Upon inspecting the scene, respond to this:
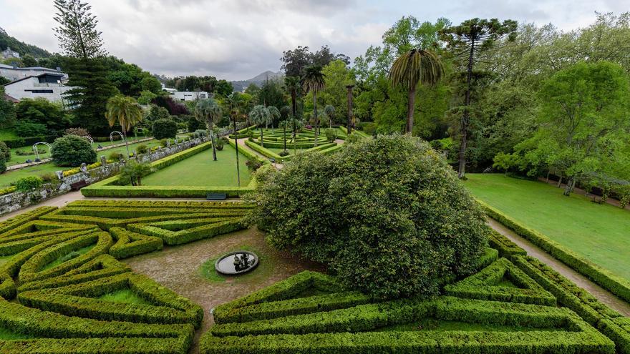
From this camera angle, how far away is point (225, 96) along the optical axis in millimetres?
75312

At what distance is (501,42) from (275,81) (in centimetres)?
5620

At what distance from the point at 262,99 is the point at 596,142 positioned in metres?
60.9

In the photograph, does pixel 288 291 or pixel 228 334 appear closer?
pixel 228 334

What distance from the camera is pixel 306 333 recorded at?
8242mm

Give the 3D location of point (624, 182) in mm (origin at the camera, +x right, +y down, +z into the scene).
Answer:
(22088, 357, 19203)

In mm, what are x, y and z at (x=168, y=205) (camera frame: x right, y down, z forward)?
(-9483, 1855, 17438)

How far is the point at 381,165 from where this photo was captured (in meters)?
11.0

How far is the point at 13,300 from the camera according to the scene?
32.6 feet

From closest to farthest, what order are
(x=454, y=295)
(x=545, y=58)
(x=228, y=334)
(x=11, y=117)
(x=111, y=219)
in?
(x=228, y=334) < (x=454, y=295) < (x=111, y=219) < (x=545, y=58) < (x=11, y=117)

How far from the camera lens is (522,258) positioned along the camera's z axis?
1182 cm

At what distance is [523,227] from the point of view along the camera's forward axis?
48.9 feet

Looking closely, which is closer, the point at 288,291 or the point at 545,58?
the point at 288,291

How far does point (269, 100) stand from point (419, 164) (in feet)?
206

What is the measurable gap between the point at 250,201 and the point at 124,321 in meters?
7.41

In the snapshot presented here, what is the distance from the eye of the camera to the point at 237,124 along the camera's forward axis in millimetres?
66688

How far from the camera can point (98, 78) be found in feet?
151

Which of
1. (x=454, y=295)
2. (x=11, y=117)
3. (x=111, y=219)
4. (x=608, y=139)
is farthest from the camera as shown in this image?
(x=11, y=117)

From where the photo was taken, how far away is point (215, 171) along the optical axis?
28.0 meters

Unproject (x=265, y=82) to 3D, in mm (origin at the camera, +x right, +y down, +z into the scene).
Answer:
(-13446, -25539, 72750)

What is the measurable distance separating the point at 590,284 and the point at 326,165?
11.9 metres

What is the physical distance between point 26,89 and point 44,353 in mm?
82148

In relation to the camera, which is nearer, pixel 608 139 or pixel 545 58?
pixel 608 139
